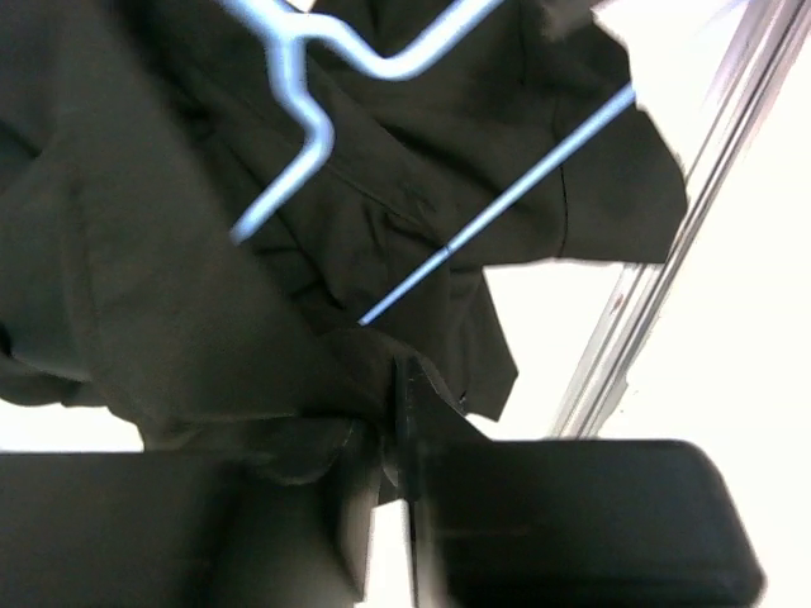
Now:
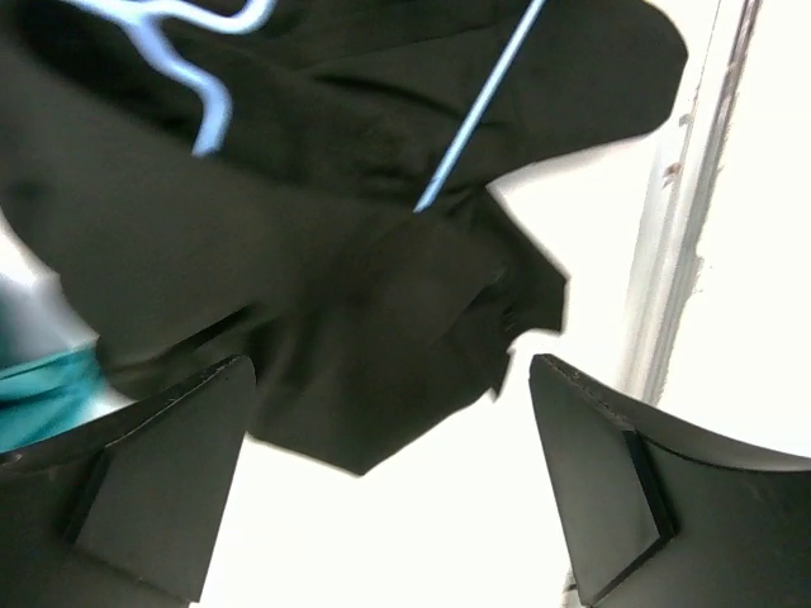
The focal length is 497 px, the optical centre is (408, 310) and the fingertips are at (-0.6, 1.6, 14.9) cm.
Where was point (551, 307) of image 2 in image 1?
[497, 396]
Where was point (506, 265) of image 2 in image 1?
[471, 346]
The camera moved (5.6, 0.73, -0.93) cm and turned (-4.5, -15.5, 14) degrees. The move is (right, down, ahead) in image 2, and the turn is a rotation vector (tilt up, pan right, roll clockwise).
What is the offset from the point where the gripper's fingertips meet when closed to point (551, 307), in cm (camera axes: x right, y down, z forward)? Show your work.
In image 1: (497, 396)
Lens distortion: small
With the camera's turn undone = (497, 396) rotated by (4.5, 15.5, -14) degrees = (660, 319)
Disparity in x = 660 − 551 = 109 px
Pixels from centre = 660 − 408 = 252 px
Depth = (focal length × move right − pixels from centre × move ahead) ÷ disparity = (497 × 5.6 − 252 × (-0.93)) ÷ 109 = (2783.2 − (-234.36)) ÷ 109 = 3017.56 ÷ 109 = 27.7 cm
Right of the camera = (x − centre x) × depth ÷ focal length = (551 − 408) × 27.7 ÷ 497 = 8.0 cm
Down from the camera = (y − centre y) × depth ÷ focal length = (307 − 310) × 27.7 ÷ 497 = -0.2 cm
Offset = (right, down, depth) − fingertips = (8.0, -0.2, 27.7) − (-0.6, 1.6, 14.9) = (8.6, -1.8, 12.8) cm
Between the fingers? no
